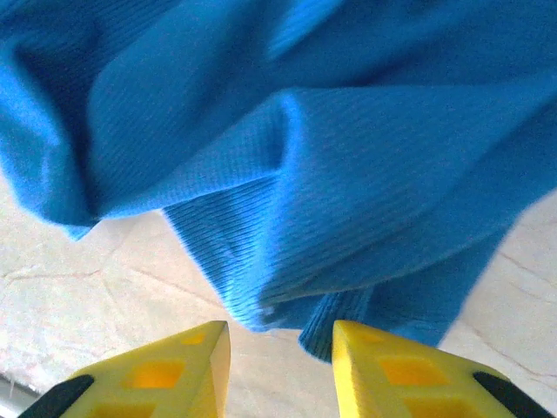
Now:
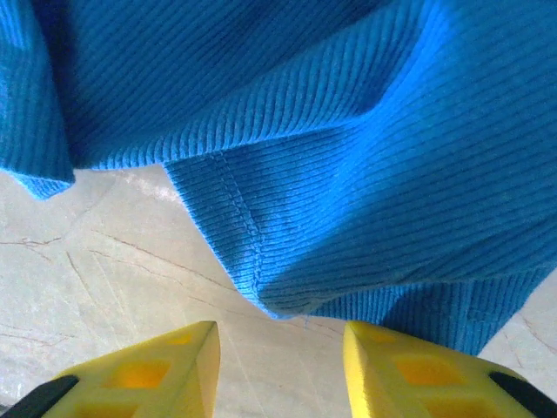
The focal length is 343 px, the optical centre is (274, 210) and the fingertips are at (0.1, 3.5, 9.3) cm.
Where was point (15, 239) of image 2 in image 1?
[70, 272]
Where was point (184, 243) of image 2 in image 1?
[185, 271]
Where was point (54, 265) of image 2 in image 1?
[96, 291]
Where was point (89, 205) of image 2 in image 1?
[116, 244]
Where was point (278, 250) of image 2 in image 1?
[248, 273]
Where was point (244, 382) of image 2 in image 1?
[245, 389]
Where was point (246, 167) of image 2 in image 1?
[222, 209]
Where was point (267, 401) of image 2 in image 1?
[265, 406]
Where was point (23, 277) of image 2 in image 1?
[76, 301]
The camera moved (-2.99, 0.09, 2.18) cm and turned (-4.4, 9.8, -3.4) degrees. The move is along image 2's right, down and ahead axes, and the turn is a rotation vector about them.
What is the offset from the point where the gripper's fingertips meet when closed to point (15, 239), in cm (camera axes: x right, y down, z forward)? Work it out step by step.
In image 1: (70, 272)
Lens distortion: small
Without the rotation = (70, 272) rotated by (4.4, -9.8, 3.4) degrees = (-20, 236)
Disparity in x = -20 - 15 = -35 px
Pixels from centre = -20 - 274 = -294 px
Depth = (focal length * move right - pixels from centre * move ahead) / disparity = (343 * (-2.99) - (-294) * 2.18) / (-35) = (-1025.57 - (-640.92)) / (-35) = -384.65 / (-35) = 11.0 cm
Right of the camera = (x - centre x) * depth / focal length = (15 - 274) * 11.0 / 343 = -8.3 cm
Down from the camera = (y - centre y) * depth / focal length = (239 - 210) * 11.0 / 343 = 0.9 cm
From the fingertips = (right, down, depth) - fingertips = (-8.3, 0.9, 11.0) - (0.1, 3.5, 9.3) = (-8.4, -2.6, 1.7) cm
Would closing now pinch that exact spot? no
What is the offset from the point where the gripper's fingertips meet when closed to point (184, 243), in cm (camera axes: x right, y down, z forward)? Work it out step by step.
In image 1: (185, 271)
Lens distortion: small
Without the rotation = (185, 271) rotated by (4.4, -9.8, 3.4) degrees = (117, 240)
Disparity in x = 117 - 184 = -67 px
Pixels from centre = 117 - 274 = -157 px
Depth = (focal length * move right - pixels from centre * move ahead) / disparity = (343 * (-2.99) - (-157) * 2.18) / (-67) = (-1025.57 - (-342.26)) / (-67) = -683.31 / (-67) = 10.2 cm
Right of the camera = (x - centre x) * depth / focal length = (184 - 274) * 10.2 / 343 = -2.7 cm
Down from the camera = (y - centre y) * depth / focal length = (243 - 210) * 10.2 / 343 = 1.0 cm
From the fingertips = (right, down, depth) - fingertips = (-2.7, 1.0, 10.2) - (0.1, 3.5, 9.3) = (-2.8, -2.5, 0.9) cm
Would closing now pinch that exact spot? no
